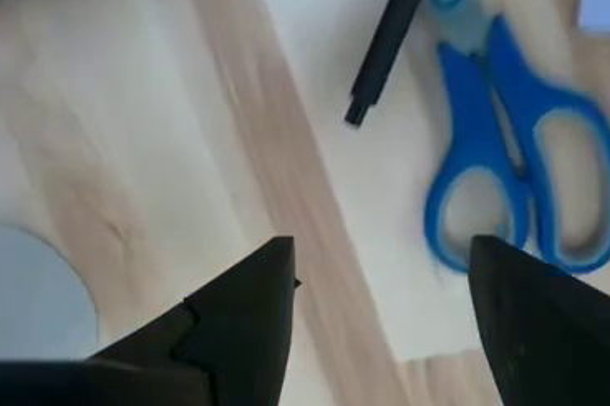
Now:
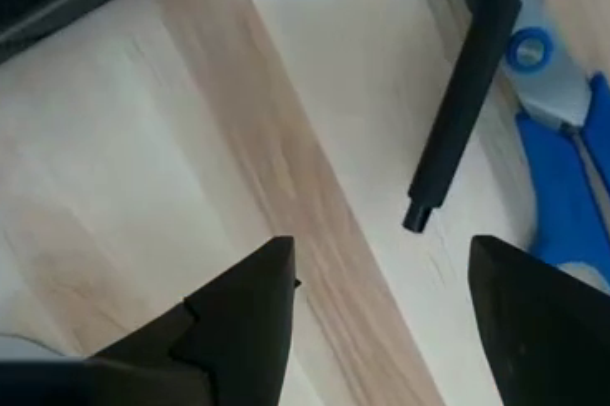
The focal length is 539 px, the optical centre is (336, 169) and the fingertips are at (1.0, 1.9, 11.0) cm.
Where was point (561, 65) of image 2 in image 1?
[471, 3]
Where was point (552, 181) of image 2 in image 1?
[463, 97]
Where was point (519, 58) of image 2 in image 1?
out of view
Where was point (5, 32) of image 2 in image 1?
out of view
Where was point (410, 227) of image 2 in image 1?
[351, 121]
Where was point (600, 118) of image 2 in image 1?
[499, 49]
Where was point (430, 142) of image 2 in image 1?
[369, 53]
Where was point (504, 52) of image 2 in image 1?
out of view
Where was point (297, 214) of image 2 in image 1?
[263, 118]
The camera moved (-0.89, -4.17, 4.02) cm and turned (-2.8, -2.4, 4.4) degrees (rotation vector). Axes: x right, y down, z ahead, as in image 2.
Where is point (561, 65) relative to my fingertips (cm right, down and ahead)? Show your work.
Same point in image 1: (471, 3)
Lens distortion: small
Without the rotation = (471, 3) rotated by (2.8, 2.4, -4.4) degrees = (483, -39)
Disparity in y = -39 − 65 = -104 px
Pixels from centre = -39 − 169 = -208 px
Depth = (focal length × move down − pixels from centre × move ahead) ÷ disparity = (539 × (-4.17) − (-208) × 4.02) ÷ (-104) = (-2247.63 − (-836.16)) ÷ (-104) = -1411.47 ÷ (-104) = 13.6 cm
Right of the camera = (x − centre x) × depth ÷ focal length = (561 − 336) × 13.6 ÷ 539 = 5.7 cm
Down from the camera = (y − centre y) × depth ÷ focal length = (65 − 169) × 13.6 ÷ 539 = -2.6 cm
Offset = (right, down, depth) − fingertips = (5.7, -2.6, 13.6) − (1.0, 1.9, 11.0) = (4.7, -4.5, 2.6) cm
Between the fingers? no
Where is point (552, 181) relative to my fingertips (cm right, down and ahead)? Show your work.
Same point in image 1: (463, 97)
Lens distortion: small
Without the rotation = (463, 97) rotated by (2.8, 2.4, -4.4) degrees = (481, 58)
Disparity in y = 58 − 181 = -123 px
Pixels from centre = 58 − 169 = -111 px
Depth = (focal length × move down − pixels from centre × move ahead) ÷ disparity = (539 × (-4.17) − (-111) × 4.02) ÷ (-123) = (-2247.63 − (-446.22)) ÷ (-123) = -1801.41 ÷ (-123) = 14.6 cm
Right of the camera = (x − centre x) × depth ÷ focal length = (552 − 336) × 14.6 ÷ 539 = 5.9 cm
Down from the camera = (y − centre y) × depth ÷ focal length = (181 − 169) × 14.6 ÷ 539 = 0.3 cm
Offset = (right, down, depth) − fingertips = (5.9, 0.3, 14.6) − (1.0, 1.9, 11.0) = (4.9, -1.6, 3.6) cm
Between the fingers? no
